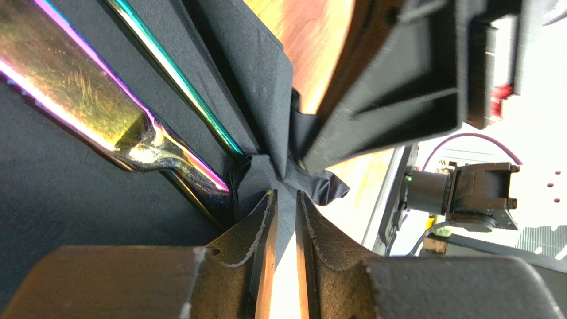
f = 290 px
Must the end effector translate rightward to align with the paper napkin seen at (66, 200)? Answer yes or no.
no
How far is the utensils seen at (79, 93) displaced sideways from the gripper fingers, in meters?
0.055 m to the left
